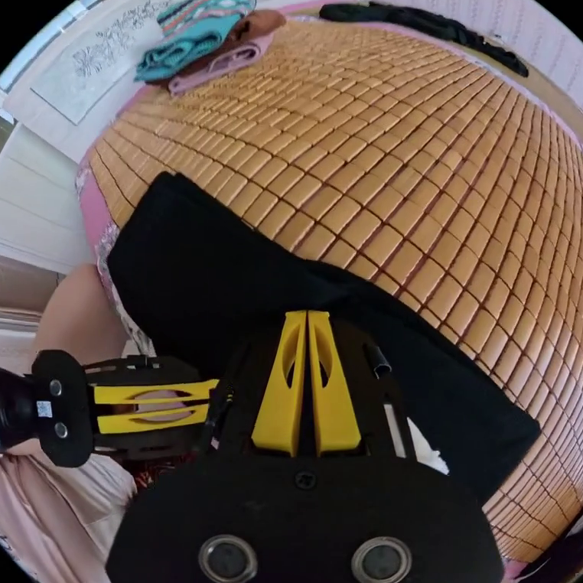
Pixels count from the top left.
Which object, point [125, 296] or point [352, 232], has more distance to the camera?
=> Point [125, 296] is further.
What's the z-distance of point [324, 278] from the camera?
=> That's 18.4 cm.
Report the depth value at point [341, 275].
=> Somewhere near 18.2 cm.
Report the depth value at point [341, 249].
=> Approximately 19.2 cm.
